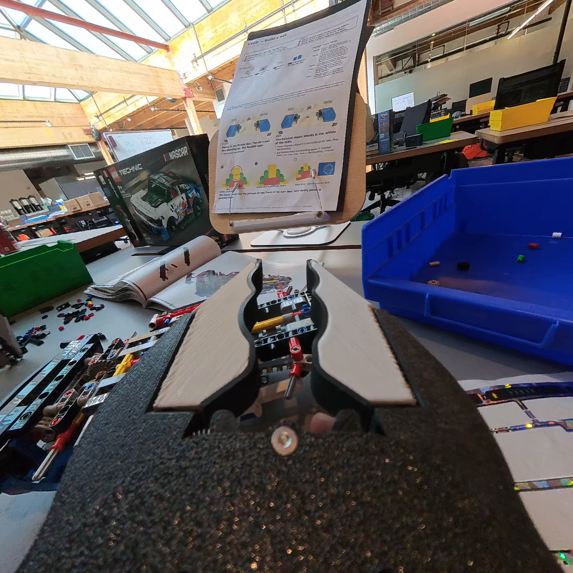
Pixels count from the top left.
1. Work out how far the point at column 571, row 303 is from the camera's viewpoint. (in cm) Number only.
22.9
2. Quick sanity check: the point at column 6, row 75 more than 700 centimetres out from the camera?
No.
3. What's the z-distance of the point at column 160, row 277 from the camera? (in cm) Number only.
42.6
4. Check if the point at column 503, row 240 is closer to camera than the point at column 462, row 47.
Yes.
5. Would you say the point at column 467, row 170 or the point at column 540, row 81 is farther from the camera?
point at column 540, row 81
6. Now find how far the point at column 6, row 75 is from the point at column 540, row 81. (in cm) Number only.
682.2
